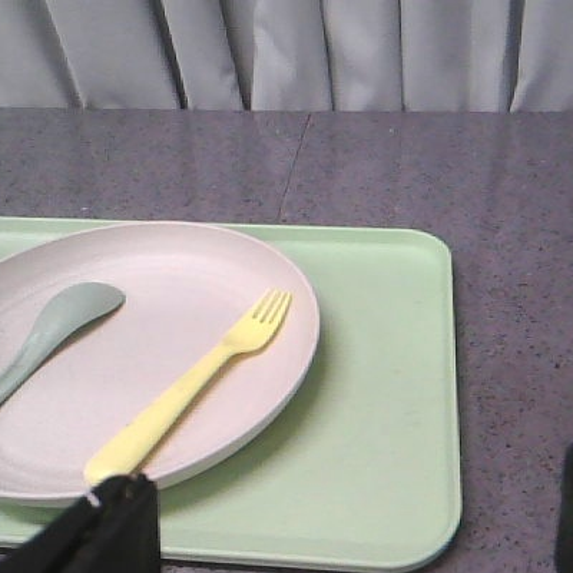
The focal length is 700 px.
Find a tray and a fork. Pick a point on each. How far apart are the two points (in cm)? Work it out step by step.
Tray: at (348, 486), depth ≈ 33.9 cm
Fork: at (255, 328), depth ≈ 41.9 cm
Offset across the image ≈ 9.3 cm
Depth offset = 41.9 − 33.9 = 8.0 cm
Straight-line distance = √(offset across the image² + depth offset²) = √(9.3² + 8.0²) = 12.3 cm
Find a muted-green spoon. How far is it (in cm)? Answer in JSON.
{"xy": [80, 304], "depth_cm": 42.8}
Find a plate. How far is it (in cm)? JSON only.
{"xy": [189, 278], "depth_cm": 47.0}
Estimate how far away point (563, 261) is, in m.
0.48
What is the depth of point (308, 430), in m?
0.37
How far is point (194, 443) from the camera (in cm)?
36.2
